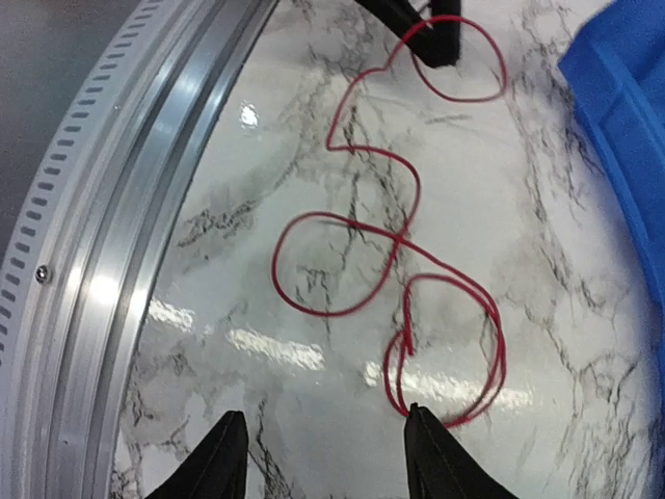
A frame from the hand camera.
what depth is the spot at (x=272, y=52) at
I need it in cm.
approx. 19.4 centimetres
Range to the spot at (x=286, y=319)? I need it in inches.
approx. 5.9 inches
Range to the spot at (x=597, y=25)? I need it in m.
approx. 0.116 metres
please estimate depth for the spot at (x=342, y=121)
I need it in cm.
approx. 17.7 centimetres
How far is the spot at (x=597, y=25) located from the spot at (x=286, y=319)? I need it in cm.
approx. 20.8 centimetres
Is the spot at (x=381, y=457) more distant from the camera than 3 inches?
yep
